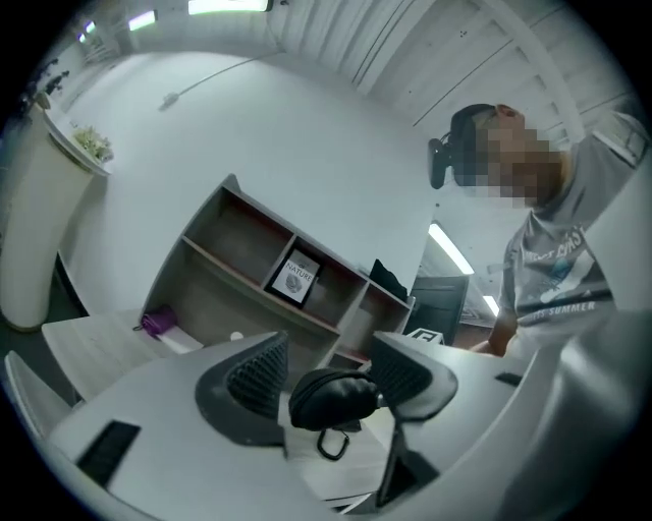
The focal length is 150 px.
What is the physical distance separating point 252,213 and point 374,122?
3.709ft

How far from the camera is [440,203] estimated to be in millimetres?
1683

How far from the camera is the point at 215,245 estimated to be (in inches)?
19.76

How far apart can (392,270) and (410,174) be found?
0.71m

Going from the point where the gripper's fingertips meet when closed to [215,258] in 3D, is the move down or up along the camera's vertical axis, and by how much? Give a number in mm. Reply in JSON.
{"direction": "up", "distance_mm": 54}

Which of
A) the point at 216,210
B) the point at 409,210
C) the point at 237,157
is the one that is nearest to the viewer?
the point at 216,210

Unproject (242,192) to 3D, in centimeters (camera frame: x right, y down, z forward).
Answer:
(-35.0, -27.3, 55.4)

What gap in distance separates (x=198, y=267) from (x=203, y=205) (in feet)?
0.77

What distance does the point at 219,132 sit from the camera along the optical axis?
0.55 meters

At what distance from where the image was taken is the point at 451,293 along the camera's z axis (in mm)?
858

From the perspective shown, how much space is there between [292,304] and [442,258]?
3.06 metres

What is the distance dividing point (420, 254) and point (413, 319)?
1.695ft

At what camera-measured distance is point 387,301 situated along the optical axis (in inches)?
25.84

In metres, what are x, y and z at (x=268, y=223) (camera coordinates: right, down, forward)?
(-0.215, -0.130, 0.525)

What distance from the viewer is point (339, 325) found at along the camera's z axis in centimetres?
54.0

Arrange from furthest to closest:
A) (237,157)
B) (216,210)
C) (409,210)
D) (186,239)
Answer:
1. (409,210)
2. (237,157)
3. (216,210)
4. (186,239)

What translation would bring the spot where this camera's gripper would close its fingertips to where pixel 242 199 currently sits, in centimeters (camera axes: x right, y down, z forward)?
(-28.7, -24.8, 33.7)

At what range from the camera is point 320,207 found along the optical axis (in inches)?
26.17

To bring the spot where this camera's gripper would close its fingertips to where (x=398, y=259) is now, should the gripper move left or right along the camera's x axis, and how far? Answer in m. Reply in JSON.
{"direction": "right", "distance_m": 0.366}

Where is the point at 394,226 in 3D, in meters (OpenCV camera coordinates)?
(0.364, -0.180, 0.792)

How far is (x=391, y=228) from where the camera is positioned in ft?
2.57

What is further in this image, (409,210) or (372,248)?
(409,210)

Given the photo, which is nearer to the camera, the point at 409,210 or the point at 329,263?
the point at 329,263

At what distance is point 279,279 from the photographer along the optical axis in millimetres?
536

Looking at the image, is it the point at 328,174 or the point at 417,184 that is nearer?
the point at 328,174

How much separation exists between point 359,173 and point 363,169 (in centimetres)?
4.9

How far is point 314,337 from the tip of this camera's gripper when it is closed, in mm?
544
